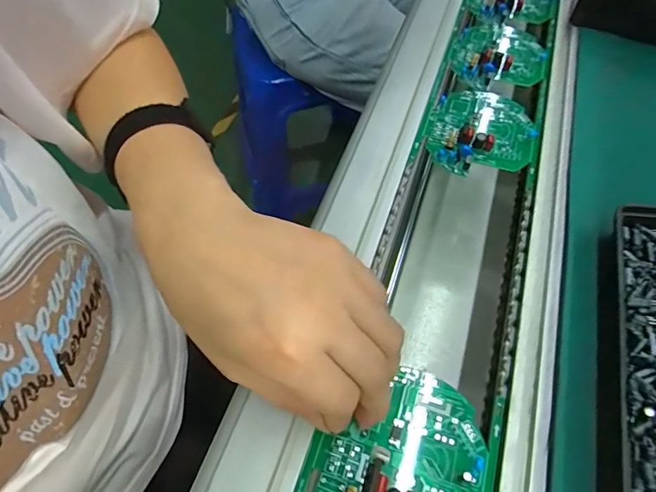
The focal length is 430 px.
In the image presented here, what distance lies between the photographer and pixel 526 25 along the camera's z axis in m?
0.438

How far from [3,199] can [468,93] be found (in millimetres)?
348

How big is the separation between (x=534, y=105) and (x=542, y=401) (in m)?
0.267

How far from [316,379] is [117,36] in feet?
0.810

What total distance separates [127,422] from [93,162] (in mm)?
184

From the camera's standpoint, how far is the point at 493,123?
0.355 meters

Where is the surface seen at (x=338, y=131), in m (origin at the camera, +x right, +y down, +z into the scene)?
(0.034, -0.367, 1.369)

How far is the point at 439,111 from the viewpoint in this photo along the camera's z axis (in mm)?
370

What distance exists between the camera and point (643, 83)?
0.367 metres

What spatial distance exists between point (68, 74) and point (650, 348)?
0.366 m

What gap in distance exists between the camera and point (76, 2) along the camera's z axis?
24.1cm

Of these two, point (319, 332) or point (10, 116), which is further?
point (10, 116)

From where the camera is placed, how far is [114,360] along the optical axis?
0.295 meters

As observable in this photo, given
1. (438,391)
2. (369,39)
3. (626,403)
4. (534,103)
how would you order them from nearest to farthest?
(626,403) < (438,391) < (534,103) < (369,39)

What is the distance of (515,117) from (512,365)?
0.214 meters

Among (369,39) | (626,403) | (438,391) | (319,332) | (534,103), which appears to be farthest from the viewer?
(369,39)

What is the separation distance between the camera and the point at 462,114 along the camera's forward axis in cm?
36.3

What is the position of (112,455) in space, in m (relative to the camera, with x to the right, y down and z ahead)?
(-0.148, 0.144, 0.293)

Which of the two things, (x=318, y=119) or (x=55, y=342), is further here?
(x=318, y=119)

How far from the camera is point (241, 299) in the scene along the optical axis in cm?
17.6

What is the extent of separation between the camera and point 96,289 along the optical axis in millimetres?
243

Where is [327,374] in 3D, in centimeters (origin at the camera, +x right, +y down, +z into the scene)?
(0.0, 5.4, 17.7)

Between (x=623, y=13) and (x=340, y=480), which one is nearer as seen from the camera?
(x=340, y=480)
